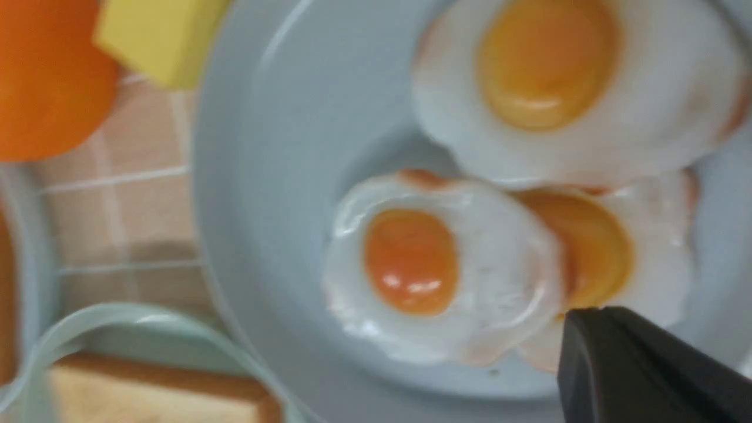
Query: Not the length, the width: how wide is the egg seen at (442, 284)?
Result: ~81 mm
Query: Estimate the camera's range to the egg seen at (442, 284).
Result: ~169 mm
Query: Could you estimate how far the bread seen at (108, 389) is from the camera?
Result: ~235 mm
